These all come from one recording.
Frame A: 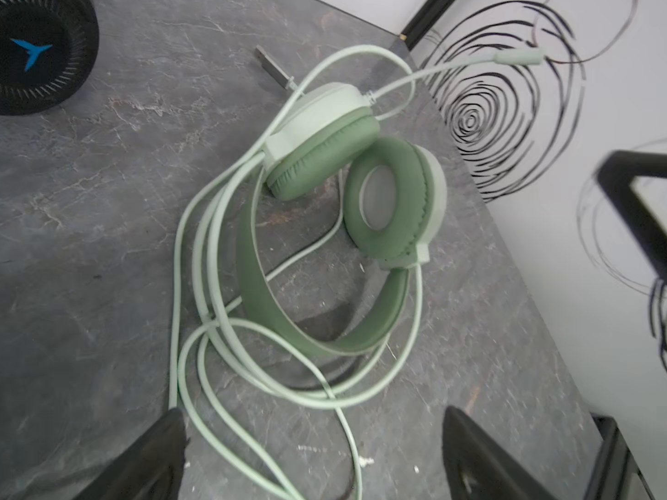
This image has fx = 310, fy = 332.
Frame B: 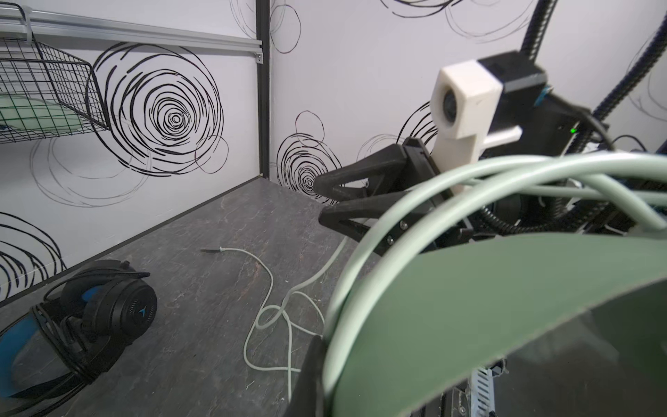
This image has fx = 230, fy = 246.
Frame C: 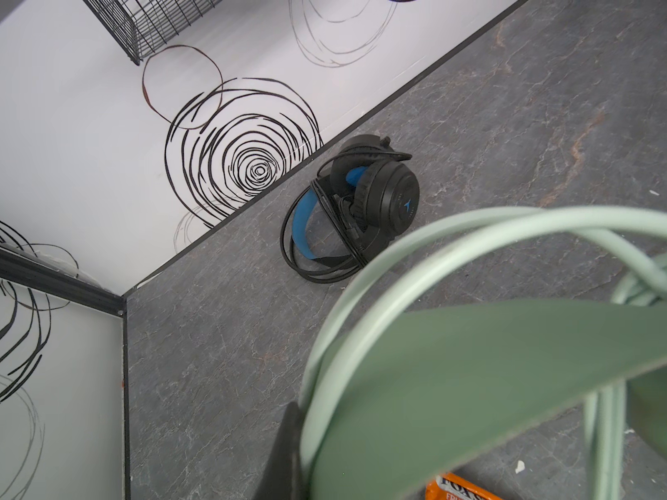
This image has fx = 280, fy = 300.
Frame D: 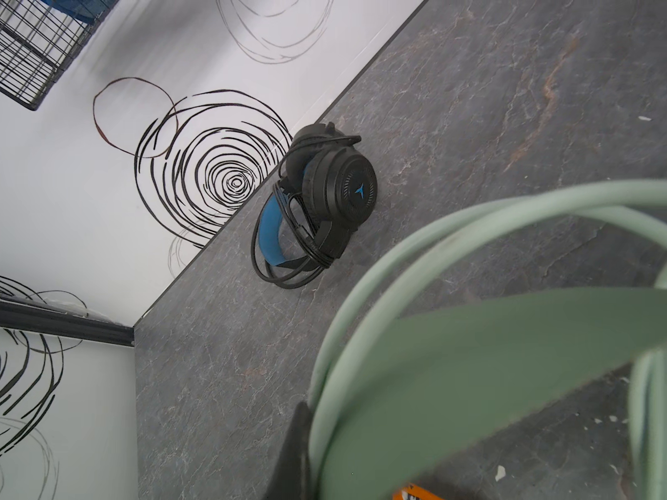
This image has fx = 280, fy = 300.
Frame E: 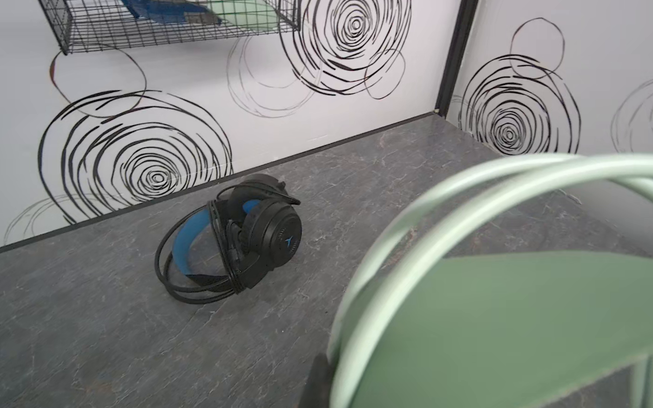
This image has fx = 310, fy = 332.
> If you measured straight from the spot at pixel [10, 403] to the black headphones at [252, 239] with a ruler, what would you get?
About 0.320 metres
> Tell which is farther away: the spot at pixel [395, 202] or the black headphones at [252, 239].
The spot at pixel [395, 202]
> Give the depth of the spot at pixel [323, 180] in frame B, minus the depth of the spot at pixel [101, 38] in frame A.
-0.043 metres
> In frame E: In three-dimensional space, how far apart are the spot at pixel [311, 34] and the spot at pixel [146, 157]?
About 0.395 metres
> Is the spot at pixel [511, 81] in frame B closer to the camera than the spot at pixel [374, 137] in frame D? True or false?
True
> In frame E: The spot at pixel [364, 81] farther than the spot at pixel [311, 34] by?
About 0.121 metres
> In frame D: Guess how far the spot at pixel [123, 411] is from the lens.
About 0.535 metres
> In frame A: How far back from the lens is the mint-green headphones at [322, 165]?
About 0.218 metres
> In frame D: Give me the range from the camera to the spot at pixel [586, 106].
About 0.305 metres
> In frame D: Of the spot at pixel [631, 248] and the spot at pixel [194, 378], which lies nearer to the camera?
The spot at pixel [631, 248]
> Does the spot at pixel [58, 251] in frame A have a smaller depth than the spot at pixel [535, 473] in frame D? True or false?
True
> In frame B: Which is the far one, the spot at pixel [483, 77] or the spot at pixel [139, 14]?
The spot at pixel [139, 14]
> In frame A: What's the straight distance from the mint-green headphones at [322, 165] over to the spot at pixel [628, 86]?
About 0.499 metres
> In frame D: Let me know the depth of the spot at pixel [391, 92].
About 0.463 metres
